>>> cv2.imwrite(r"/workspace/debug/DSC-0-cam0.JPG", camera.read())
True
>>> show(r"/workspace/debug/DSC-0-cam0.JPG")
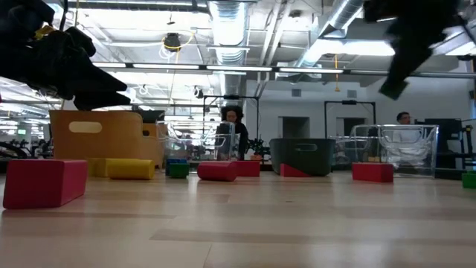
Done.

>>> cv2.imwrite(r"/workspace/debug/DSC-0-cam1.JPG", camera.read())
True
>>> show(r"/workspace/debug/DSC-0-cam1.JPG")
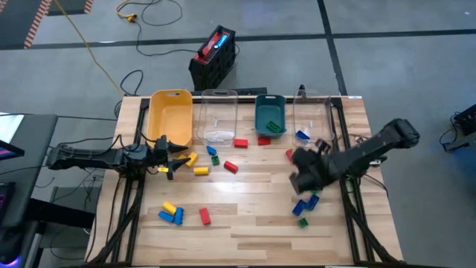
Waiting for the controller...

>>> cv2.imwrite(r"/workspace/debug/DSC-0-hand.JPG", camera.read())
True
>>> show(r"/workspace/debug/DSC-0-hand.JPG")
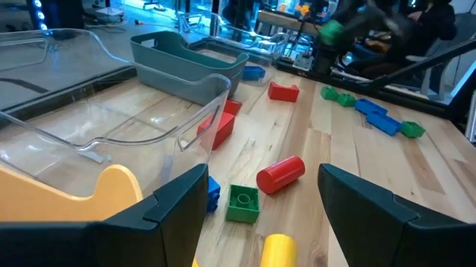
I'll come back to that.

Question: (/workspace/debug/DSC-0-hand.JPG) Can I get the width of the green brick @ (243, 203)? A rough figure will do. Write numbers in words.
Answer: Three centimetres.

